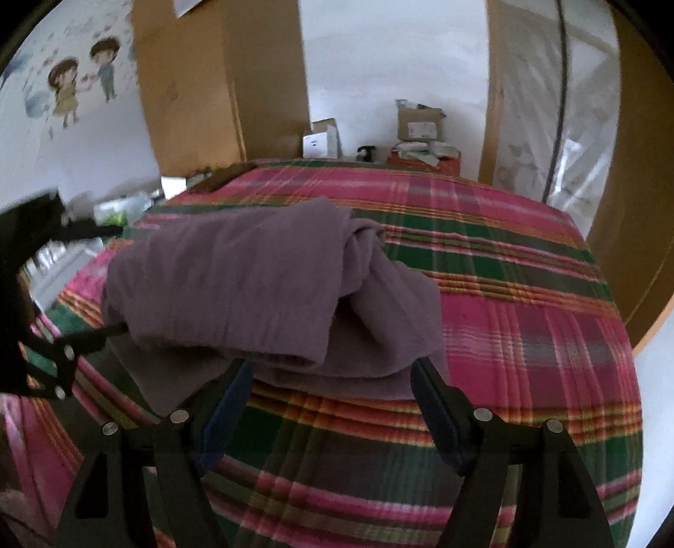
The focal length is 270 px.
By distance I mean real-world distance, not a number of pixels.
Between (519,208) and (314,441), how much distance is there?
0.433 metres

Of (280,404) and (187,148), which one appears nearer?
(280,404)

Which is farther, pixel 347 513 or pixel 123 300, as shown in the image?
pixel 123 300

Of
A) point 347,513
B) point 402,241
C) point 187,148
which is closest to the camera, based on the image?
point 347,513

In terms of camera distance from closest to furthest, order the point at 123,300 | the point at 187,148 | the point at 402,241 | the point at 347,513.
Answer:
1. the point at 347,513
2. the point at 123,300
3. the point at 402,241
4. the point at 187,148

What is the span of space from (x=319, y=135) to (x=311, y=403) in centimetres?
139.1

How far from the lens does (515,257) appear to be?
0.255 m

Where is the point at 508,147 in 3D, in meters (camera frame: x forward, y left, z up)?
(1.159, -0.972, 0.740)

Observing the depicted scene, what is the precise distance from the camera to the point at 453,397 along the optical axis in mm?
78

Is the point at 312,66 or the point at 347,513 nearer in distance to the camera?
the point at 347,513

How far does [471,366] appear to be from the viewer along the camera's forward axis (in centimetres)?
16.3

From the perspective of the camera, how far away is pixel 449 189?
0.397 meters

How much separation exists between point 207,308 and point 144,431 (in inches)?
2.92

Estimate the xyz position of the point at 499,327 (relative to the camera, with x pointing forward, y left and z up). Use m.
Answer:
(0.186, -0.133, -0.042)

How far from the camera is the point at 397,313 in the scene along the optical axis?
0.551 feet

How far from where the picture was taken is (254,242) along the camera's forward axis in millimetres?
143

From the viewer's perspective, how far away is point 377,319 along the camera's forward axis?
16.9cm

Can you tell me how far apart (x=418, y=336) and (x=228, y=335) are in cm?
11.0

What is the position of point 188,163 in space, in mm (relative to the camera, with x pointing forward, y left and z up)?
(1180, 787, 606)

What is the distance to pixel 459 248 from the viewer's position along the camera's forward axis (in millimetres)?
271

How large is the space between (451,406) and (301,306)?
8.4 centimetres

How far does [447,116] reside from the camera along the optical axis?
40.45 inches

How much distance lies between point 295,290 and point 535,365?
185mm
